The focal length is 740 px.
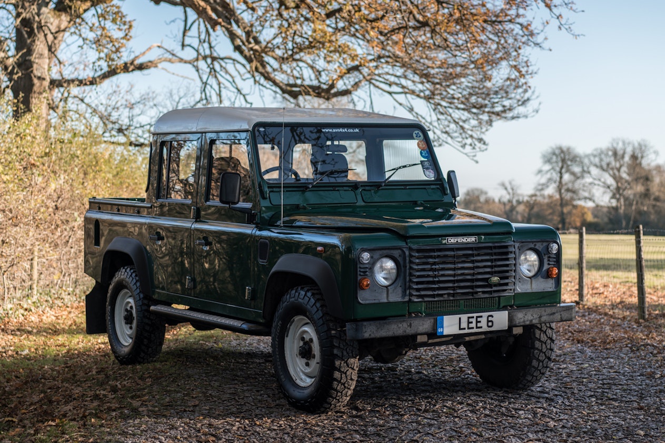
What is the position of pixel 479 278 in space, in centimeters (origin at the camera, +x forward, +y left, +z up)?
(564, -112, -43)

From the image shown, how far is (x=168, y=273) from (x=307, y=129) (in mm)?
2096

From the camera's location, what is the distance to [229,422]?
5547 mm

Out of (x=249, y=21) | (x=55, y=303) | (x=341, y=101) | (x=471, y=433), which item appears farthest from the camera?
(x=341, y=101)

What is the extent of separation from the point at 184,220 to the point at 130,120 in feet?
45.0

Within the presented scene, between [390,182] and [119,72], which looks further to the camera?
[119,72]

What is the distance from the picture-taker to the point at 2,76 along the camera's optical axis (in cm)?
1264

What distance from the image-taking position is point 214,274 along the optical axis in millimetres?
6656

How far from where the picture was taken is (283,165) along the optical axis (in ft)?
21.0

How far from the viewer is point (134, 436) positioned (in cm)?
527

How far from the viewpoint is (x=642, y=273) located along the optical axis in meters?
11.4

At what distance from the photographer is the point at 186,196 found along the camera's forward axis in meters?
7.29

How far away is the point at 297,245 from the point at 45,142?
9808 mm

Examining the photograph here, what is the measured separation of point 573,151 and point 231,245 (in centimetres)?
5875

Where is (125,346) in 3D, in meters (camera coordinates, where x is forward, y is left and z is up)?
(8.00, 2.24, -1.35)

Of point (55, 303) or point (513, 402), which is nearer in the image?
point (513, 402)

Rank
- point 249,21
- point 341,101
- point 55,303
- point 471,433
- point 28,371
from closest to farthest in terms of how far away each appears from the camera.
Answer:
point 471,433 → point 28,371 → point 55,303 → point 249,21 → point 341,101

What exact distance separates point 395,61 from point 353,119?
1132 centimetres

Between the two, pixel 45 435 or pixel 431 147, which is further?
pixel 431 147

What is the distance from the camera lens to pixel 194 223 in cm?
700

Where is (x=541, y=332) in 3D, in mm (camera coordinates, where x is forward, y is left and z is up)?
(6227, -1759, -935)

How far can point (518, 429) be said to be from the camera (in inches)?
210

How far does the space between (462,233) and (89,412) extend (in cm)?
330
